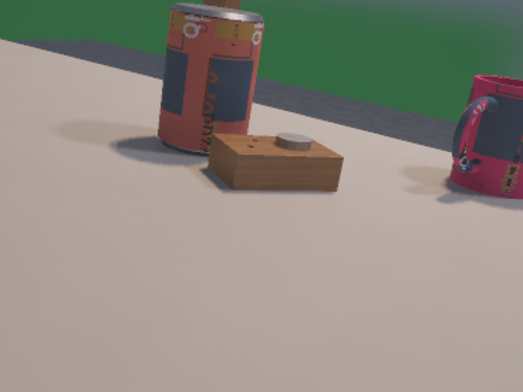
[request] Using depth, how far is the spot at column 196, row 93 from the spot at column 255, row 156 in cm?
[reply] Approx. 8.7 centimeters.
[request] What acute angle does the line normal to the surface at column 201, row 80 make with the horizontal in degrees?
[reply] Approx. 0 deg.
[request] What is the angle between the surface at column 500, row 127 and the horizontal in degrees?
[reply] Approx. 89 deg.
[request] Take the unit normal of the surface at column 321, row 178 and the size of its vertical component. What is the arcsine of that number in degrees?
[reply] Approx. 0 deg.
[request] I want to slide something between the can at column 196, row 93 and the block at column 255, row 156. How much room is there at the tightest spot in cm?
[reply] Approx. 2.3 centimeters.
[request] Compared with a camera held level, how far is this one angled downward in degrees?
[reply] Approx. 18 deg.
